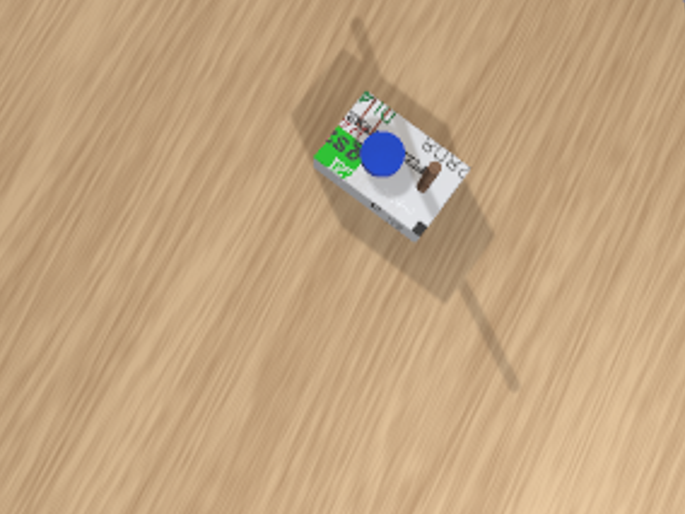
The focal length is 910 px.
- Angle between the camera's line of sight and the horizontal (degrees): 84
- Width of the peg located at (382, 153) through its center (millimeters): 22
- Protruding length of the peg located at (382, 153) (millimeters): 7
